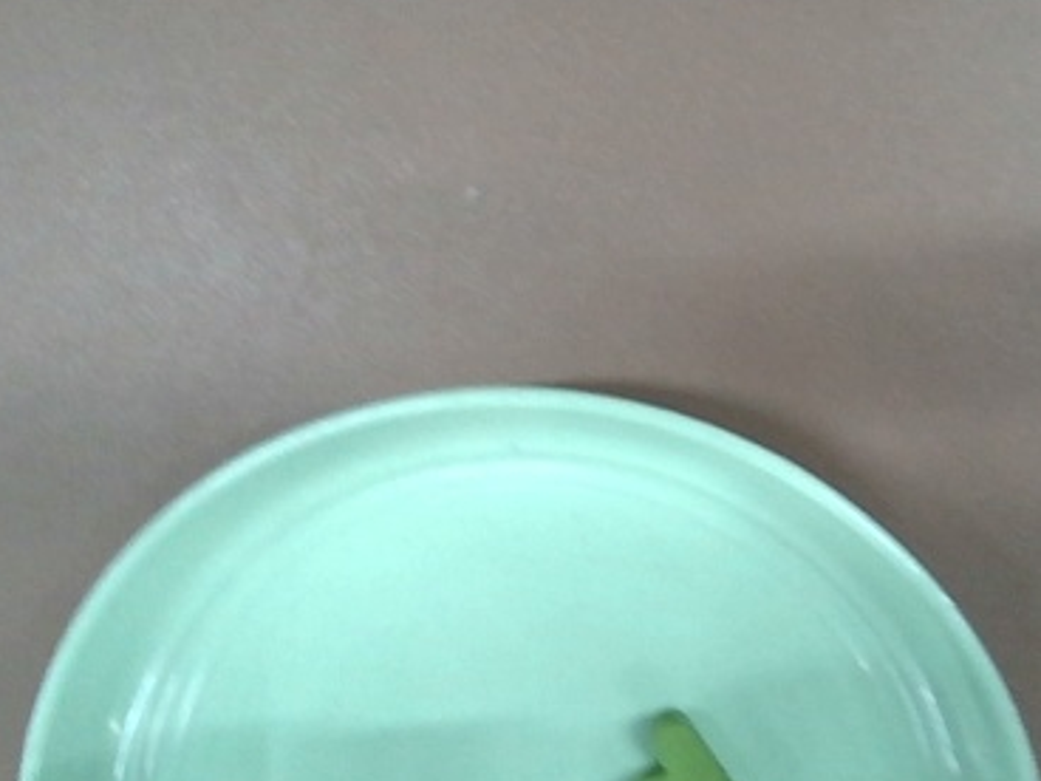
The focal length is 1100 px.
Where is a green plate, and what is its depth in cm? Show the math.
Position in the image: (425, 612)
Opposite edges: (40, 692), (1013, 712)
Span in pixels = sqrt((1013 - 40)^2 + (712 - 692)^2) = 973 px
Physical span: about 17.9 cm
Depth = focal length * physical span / span in pixels = 1100 * 17.9 / 973 = 20.2 cm
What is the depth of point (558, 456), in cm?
20.7
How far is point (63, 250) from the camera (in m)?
0.22
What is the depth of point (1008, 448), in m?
0.21
